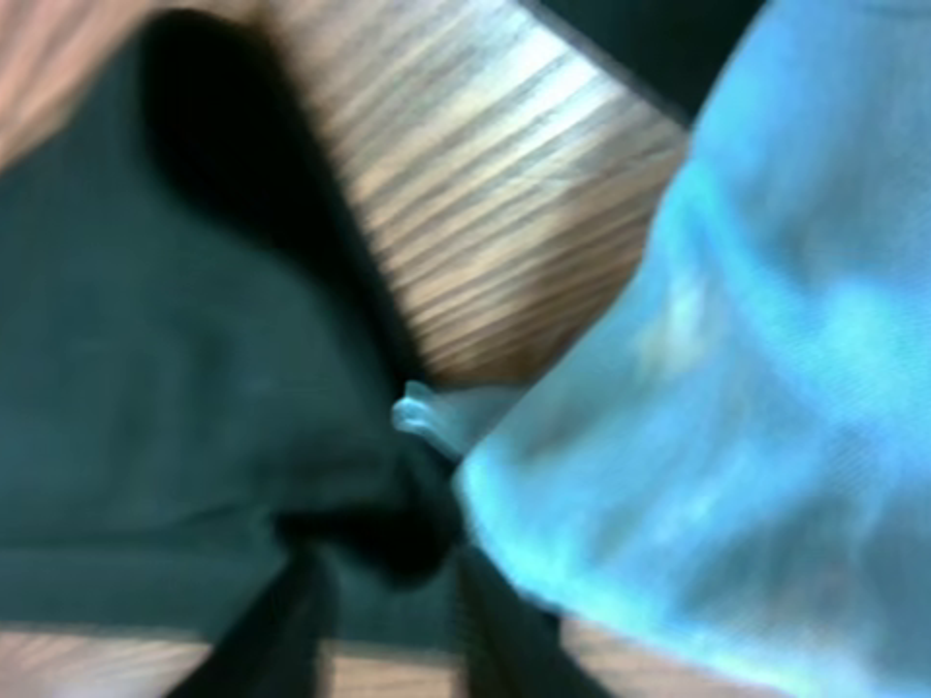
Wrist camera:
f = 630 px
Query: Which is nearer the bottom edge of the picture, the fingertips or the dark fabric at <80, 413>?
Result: the fingertips
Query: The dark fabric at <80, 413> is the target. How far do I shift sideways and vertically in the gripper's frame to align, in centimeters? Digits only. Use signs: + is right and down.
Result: -9.7, 3.0
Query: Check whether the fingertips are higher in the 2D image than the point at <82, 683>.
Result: yes
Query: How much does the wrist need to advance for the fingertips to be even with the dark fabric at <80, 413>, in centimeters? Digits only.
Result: 9.8
